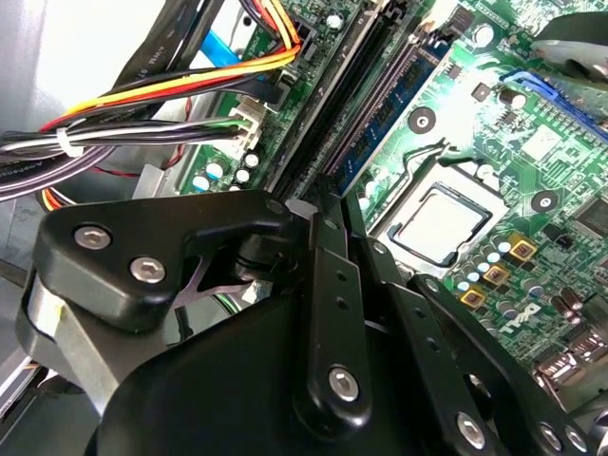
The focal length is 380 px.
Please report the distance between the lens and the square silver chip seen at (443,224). 184 millimetres
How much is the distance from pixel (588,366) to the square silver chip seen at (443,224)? 136 millimetres
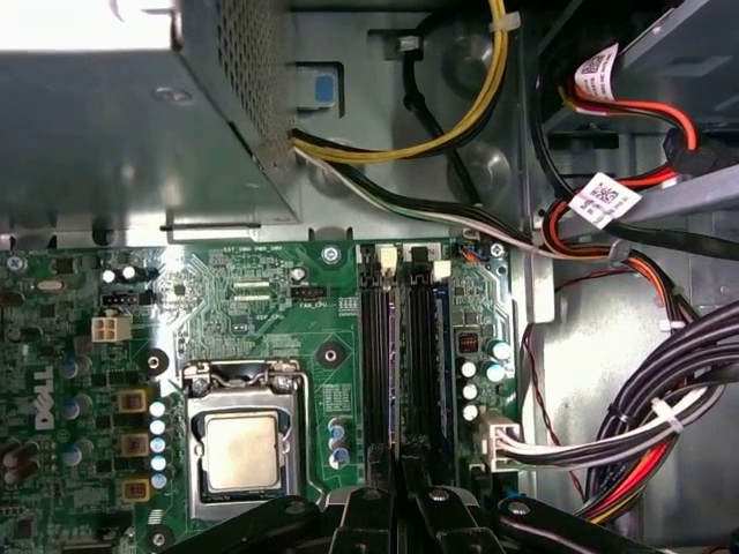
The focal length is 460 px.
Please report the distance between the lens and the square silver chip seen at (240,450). 189 millimetres
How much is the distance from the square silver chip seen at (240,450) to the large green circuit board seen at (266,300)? 63 millimetres
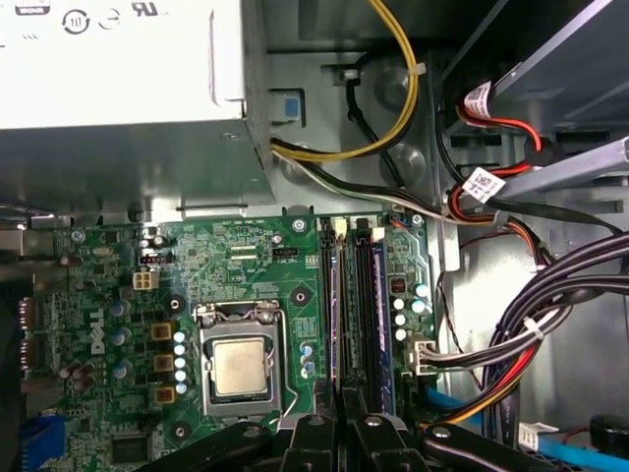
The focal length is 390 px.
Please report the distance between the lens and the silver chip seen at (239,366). 227 millimetres
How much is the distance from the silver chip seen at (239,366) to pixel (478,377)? 147 millimetres
